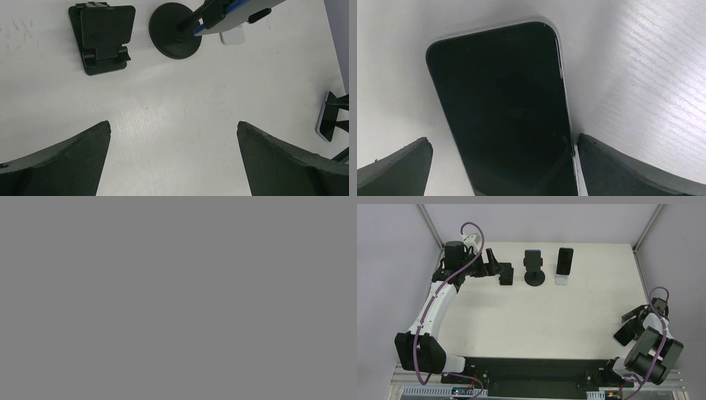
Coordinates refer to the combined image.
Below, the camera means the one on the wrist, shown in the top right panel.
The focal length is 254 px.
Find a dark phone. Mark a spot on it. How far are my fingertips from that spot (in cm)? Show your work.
Where the fingertips would meet: at (504, 140), depth ≈ 14.9 cm
Dark phone: at (506, 126), depth ≈ 14.8 cm
Ahead = object depth - fingertip depth = 14.8 - 14.9 = -0.1 cm
Right of the fingertips ≈ 0.1 cm
Down from the fingertips ≈ -0.8 cm
Distance = √(ahead² + right² + down²) = √((-0.1)² + 0.1² + (-0.8)²) = 0.8 cm
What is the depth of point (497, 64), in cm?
13.0
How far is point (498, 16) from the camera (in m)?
0.123
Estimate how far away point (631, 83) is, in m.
0.129
